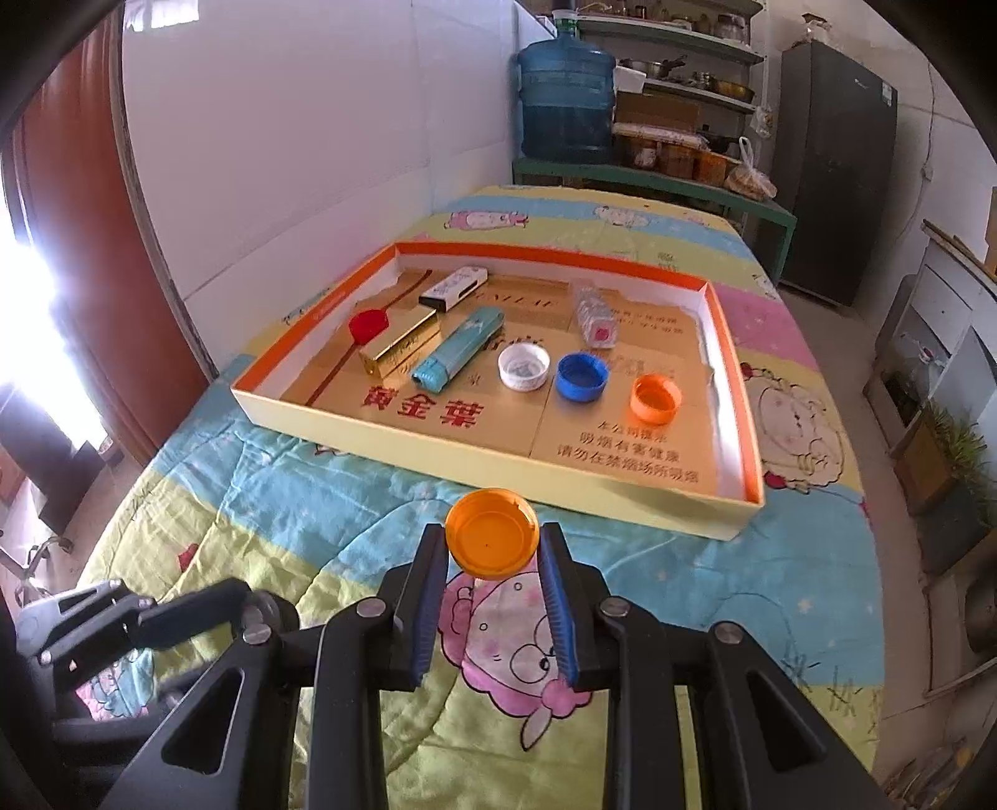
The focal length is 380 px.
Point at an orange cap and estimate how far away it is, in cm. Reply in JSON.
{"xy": [492, 533], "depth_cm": 11.9}
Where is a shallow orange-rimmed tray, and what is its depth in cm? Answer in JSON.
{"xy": [498, 462], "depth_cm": 16.2}
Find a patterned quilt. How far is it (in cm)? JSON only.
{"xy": [299, 518], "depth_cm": 17.7}
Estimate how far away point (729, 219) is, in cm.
150.3
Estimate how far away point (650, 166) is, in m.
0.80
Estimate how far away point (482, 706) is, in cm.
12.0
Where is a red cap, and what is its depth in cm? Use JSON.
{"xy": [367, 326], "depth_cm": 26.5}
